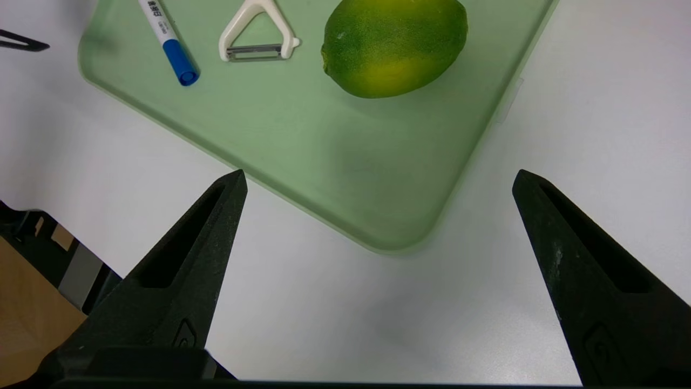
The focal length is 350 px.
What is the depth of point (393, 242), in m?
0.236
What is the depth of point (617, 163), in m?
0.198
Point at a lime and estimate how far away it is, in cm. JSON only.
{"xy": [394, 45], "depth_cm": 18.5}
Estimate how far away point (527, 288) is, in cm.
20.8
